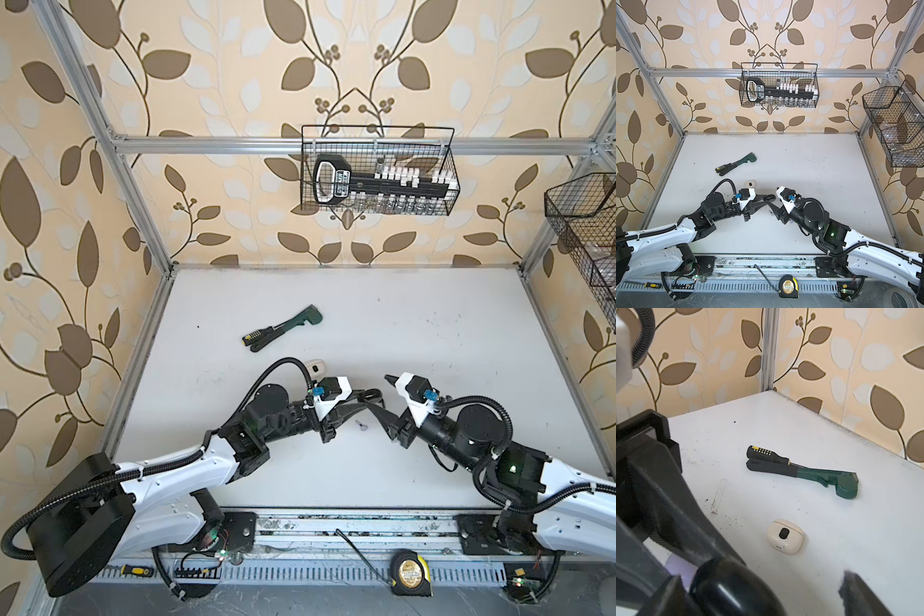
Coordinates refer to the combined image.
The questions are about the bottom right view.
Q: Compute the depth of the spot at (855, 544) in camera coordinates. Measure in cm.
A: 41.5 cm
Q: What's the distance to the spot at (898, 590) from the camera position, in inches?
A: 14.3 in
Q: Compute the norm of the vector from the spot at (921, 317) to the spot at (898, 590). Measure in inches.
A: 19.3 in
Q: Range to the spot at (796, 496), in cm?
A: 48.4 cm
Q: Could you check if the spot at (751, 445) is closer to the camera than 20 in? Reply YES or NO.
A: NO
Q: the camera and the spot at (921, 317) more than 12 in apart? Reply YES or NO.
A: YES
